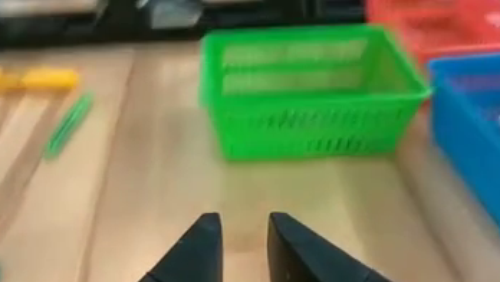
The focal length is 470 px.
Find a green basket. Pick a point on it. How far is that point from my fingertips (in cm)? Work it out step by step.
Where the fingertips would meet: at (254, 236), depth: about 10.9 cm
Green basket: at (349, 75), depth: about 40.3 cm
Forward = object depth - fingertip depth = 40.3 - 10.9 = 29.4 cm
Right of the fingertips: about 11.1 cm
Down from the fingertips: about -8.8 cm
Total distance = sqrt(forward^2 + right^2 + down^2) = sqrt(29.4^2 + 11.1^2 + (-8.8)^2) = 32.6 cm
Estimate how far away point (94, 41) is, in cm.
51.5
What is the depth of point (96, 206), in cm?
31.9
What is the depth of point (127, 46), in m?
0.515
